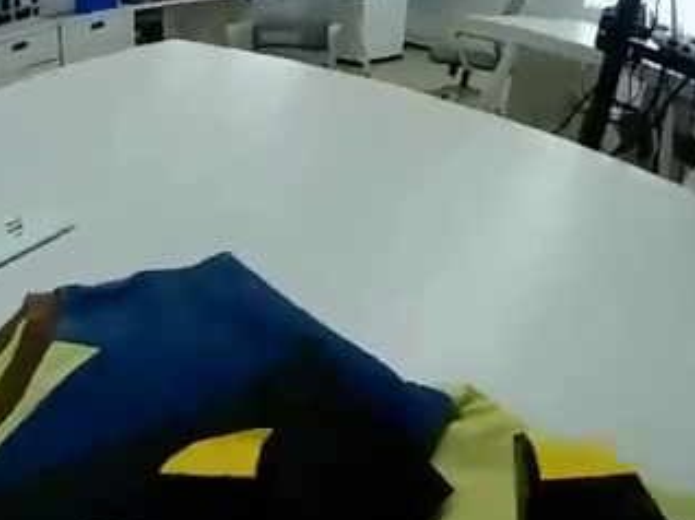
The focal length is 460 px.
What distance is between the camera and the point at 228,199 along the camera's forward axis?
1.006 ft

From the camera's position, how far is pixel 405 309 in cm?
22.7

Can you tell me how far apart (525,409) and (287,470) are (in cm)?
10.0

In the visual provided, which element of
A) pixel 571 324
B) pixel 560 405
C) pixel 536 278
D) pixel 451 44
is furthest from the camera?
pixel 451 44

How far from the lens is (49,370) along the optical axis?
0.170 m

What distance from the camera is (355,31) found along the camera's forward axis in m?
3.434

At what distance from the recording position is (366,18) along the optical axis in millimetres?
3861

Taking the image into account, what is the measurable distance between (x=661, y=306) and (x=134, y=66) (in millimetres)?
771

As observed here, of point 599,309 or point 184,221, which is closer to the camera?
point 599,309

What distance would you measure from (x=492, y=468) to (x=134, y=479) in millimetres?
129

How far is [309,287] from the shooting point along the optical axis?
0.237 m

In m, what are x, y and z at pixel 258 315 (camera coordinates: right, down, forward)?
(-0.040, 0.025, 0.207)

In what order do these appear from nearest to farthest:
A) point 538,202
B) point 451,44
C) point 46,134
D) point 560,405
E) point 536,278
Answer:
point 560,405
point 536,278
point 538,202
point 46,134
point 451,44

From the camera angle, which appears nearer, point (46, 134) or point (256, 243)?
point (256, 243)

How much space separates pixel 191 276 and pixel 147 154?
18.9 centimetres

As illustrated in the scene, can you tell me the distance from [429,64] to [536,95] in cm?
206.3

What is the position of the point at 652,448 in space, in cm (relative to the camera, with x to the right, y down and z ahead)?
(12.8, 8.3, 15.4)

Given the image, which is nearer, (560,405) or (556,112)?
(560,405)

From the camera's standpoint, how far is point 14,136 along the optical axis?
40.7cm

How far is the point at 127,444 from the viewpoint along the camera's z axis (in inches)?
5.85

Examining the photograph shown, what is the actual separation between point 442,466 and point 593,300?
0.145 m

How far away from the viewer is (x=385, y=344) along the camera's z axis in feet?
0.680

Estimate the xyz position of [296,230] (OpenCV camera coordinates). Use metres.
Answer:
(-0.031, -0.018, 0.281)
